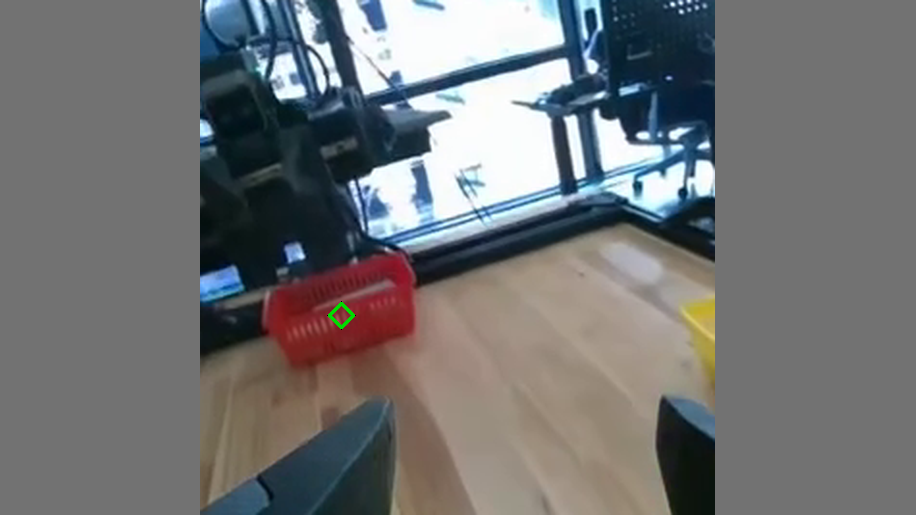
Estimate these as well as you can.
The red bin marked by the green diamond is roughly 15 centimetres across.
